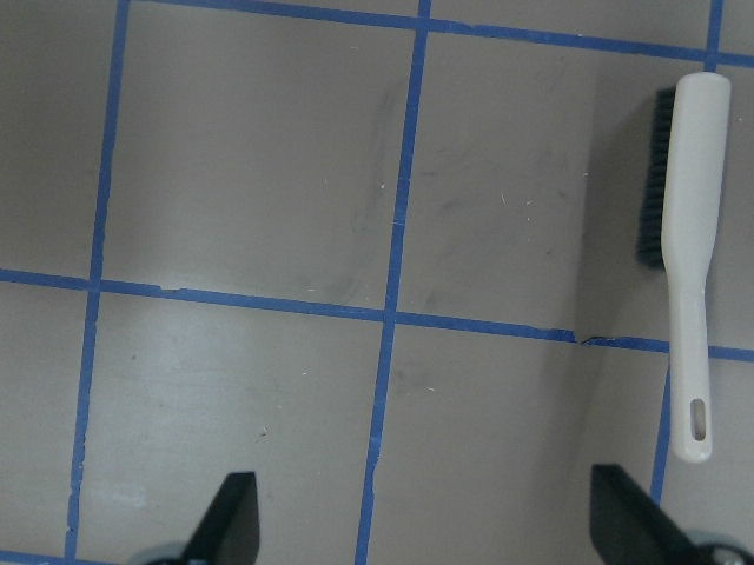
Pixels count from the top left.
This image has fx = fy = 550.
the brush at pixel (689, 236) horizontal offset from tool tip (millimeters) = 211 to the right
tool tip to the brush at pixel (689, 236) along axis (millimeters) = 247
